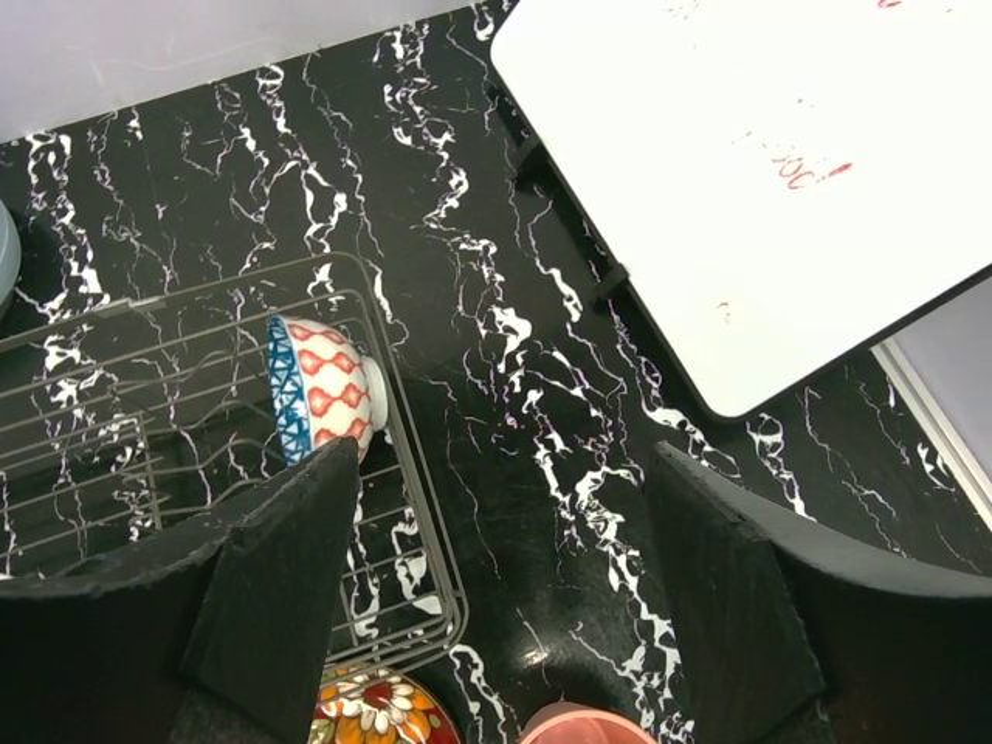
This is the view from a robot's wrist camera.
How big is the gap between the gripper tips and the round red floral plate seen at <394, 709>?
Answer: about 0.314m
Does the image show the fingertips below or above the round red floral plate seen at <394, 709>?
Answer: above
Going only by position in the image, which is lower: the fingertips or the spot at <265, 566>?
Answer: the spot at <265, 566>
